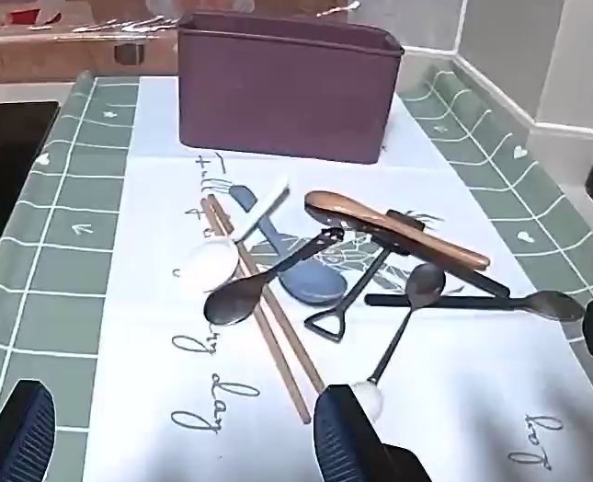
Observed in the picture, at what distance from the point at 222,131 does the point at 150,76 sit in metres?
0.19

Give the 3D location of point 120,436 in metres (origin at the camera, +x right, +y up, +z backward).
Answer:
(-0.082, -0.095, -0.250)

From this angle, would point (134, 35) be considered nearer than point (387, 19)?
Yes

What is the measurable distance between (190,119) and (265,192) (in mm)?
97

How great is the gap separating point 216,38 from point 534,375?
340 mm

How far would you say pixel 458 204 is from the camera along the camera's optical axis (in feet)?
1.56

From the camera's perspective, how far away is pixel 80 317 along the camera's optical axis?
12.10 inches

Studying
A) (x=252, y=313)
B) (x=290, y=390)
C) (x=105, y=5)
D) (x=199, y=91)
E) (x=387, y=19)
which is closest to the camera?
(x=290, y=390)

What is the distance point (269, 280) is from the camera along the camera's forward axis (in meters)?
0.36

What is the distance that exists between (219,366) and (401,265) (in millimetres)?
161

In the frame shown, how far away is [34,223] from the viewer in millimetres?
365

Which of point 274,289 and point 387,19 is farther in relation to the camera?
point 387,19

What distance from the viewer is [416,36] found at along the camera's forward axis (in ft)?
2.13

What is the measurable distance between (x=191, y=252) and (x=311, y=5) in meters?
0.37

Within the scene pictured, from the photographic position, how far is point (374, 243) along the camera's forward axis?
0.41 meters

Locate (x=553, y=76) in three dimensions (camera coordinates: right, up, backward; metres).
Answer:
(0.254, 0.153, -0.489)

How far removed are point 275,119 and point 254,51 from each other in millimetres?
63

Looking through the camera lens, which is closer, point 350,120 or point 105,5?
point 350,120

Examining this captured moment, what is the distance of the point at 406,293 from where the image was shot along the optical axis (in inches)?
14.19

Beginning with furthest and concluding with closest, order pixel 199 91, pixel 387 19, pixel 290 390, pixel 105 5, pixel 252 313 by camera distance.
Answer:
pixel 387 19 → pixel 105 5 → pixel 199 91 → pixel 252 313 → pixel 290 390

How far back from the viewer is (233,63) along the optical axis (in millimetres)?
444

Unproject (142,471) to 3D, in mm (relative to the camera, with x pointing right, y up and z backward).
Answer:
(-68, -107, -237)

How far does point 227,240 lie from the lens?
382mm
